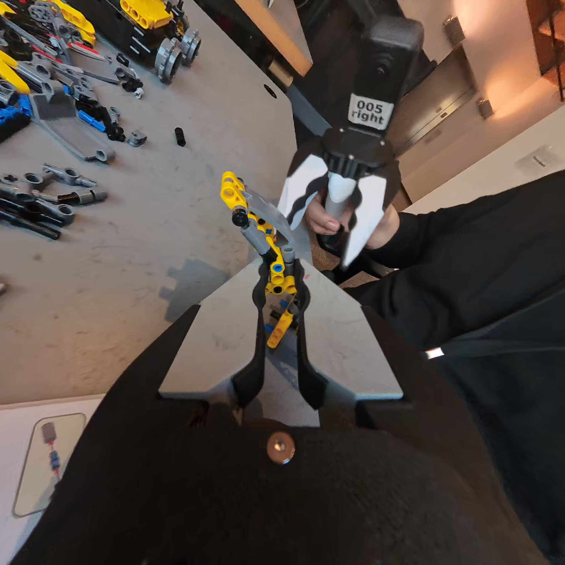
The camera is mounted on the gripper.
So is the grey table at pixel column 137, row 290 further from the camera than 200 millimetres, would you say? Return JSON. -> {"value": false}
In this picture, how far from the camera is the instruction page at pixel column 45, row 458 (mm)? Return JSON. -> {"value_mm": 90}
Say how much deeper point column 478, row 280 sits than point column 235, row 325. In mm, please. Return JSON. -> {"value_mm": 192}
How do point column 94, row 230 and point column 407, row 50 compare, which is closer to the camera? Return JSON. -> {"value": "point column 94, row 230"}
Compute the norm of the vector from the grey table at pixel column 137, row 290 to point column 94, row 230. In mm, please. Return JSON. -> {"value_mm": 44}
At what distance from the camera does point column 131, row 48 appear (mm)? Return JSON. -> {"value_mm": 228}
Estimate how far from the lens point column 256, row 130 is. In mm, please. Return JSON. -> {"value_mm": 368}
